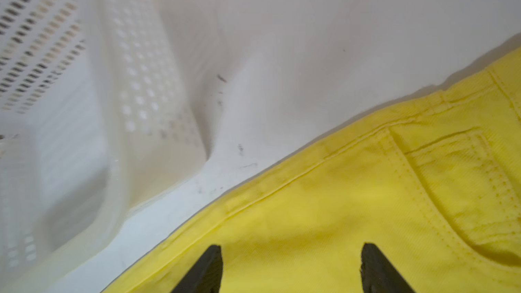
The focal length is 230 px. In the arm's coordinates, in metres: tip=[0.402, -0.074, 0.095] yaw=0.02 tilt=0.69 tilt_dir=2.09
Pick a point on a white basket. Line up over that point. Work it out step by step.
White basket: at (113, 86)
Going straight down, the gripper lands at: (328, 217)
Offset right in the image: about -0.093 m
Offset up in the image: about 0.075 m
Image right, in the arm's axes = (cos(yaw), sin(yaw)) = (cos(0.02), sin(0.02)) = (1.000, 0.020)
Image up, in the arm's axes = (-sin(yaw), cos(yaw)) = (-0.020, 1.000)
Move = offset right * image right + offset up * image up = -0.093 * (1.000, 0.020) + 0.075 * (-0.020, 1.000) = (-0.095, 0.073) m
Target = tip + move = (0.402, -0.074) + (-0.095, 0.073) = (0.307, -0.001) m
Distance to move = sqrt((-0.095)^2 + 0.073^2) = 0.120 m
Lined up already (within 0.02 m)? 0.120 >= 0.02, so no
